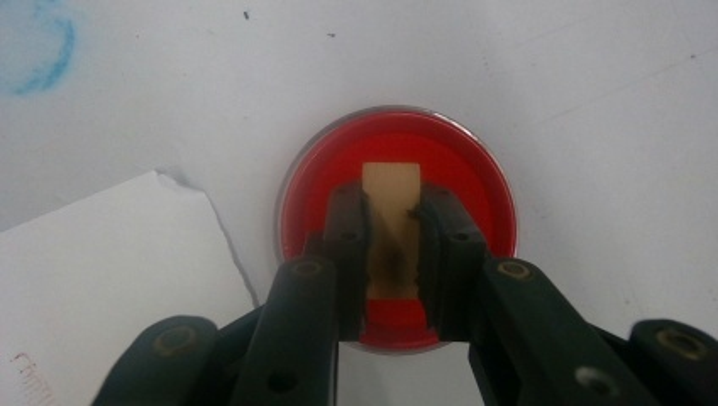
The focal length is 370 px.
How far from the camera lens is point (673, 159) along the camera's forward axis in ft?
0.47

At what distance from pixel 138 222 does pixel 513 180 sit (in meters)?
0.13

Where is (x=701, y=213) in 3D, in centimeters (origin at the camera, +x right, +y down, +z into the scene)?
(13.5, 0.4, 14.3)

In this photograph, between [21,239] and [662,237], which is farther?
[662,237]

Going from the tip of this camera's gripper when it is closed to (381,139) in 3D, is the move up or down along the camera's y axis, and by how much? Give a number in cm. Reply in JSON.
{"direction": "up", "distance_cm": 2.7}

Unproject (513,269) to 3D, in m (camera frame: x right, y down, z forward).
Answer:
(0.030, 0.013, 0.072)

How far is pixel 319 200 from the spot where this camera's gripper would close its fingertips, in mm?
23

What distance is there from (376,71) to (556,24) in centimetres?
7.4

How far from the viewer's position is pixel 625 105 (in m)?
0.14

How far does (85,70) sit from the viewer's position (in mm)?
125

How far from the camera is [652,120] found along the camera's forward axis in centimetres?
14.4

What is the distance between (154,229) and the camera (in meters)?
0.12

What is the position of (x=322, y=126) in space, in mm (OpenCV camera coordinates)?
(-13, -27, 131)

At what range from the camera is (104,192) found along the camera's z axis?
0.12 metres

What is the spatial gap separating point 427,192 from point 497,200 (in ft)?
0.13

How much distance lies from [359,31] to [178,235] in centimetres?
9.7

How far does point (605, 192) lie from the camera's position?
0.459ft

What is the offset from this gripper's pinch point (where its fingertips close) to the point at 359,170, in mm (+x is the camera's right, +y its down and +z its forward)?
(-8, -17, 7)

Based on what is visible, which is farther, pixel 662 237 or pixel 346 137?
pixel 662 237

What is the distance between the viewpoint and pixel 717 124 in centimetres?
14.6

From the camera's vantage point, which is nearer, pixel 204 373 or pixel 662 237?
pixel 204 373

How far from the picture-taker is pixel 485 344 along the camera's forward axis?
7.1 centimetres

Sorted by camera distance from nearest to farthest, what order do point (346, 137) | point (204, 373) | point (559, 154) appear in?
point (204, 373)
point (346, 137)
point (559, 154)

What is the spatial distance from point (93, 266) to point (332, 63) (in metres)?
0.11

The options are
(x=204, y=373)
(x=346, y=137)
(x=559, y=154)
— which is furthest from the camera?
(x=559, y=154)

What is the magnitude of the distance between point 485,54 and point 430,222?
3.44 inches

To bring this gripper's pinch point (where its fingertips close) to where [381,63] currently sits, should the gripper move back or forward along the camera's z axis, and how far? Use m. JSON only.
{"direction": "forward", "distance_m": 0.022}
